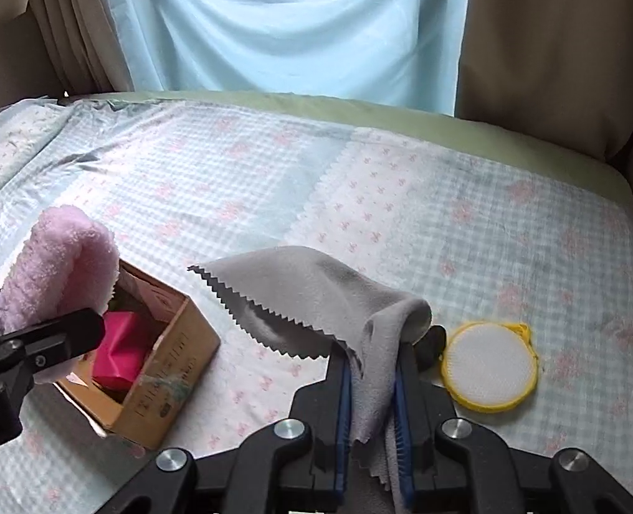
Q: Which lies at the greater depth: pixel (245,282) or pixel (551,139)?
A: pixel (551,139)
Q: Which lies at the greater depth: pixel (461,493) or pixel (92,288)?
A: pixel (92,288)
Q: Which lies at the greater depth: pixel (151,149) or pixel (52,247)?
A: pixel (151,149)
